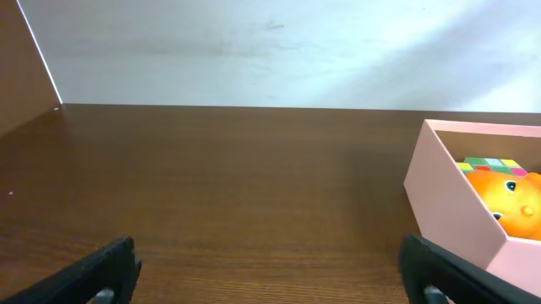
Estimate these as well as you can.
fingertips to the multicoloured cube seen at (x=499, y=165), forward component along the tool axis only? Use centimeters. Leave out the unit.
21.6
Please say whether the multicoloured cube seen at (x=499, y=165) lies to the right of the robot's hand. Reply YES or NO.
YES.
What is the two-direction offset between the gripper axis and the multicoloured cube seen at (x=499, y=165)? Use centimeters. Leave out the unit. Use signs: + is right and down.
27.3, 8.5
